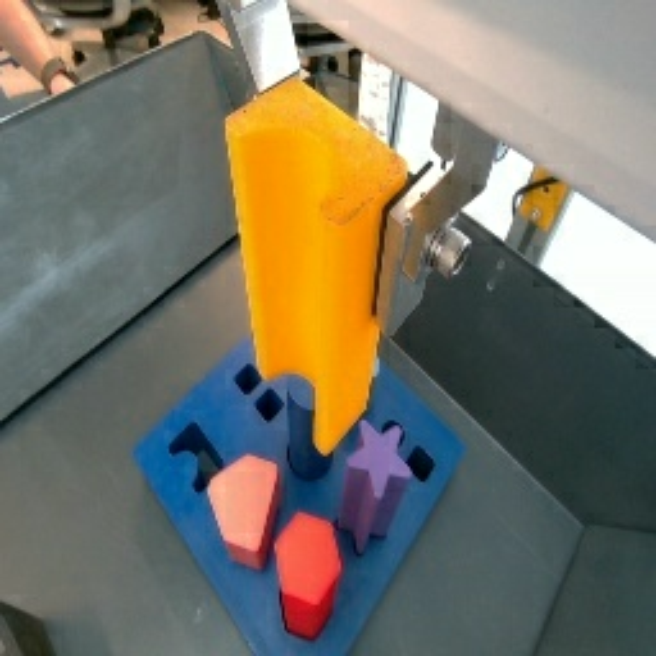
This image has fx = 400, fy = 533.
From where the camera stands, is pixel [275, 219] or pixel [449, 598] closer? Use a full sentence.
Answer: Of pixel [275, 219] and pixel [449, 598], the one in front from the camera's view is pixel [275, 219].
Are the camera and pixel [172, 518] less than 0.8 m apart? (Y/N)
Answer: Y
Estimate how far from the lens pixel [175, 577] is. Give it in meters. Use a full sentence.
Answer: From the lens, pixel [175, 577] is about 0.370 m away.
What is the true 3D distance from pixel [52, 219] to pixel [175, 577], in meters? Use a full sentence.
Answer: The Euclidean distance from pixel [52, 219] to pixel [175, 577] measures 0.334 m.
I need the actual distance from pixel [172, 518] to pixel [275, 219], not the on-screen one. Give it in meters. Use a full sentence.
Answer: Pixel [172, 518] and pixel [275, 219] sit about 0.281 m from each other.
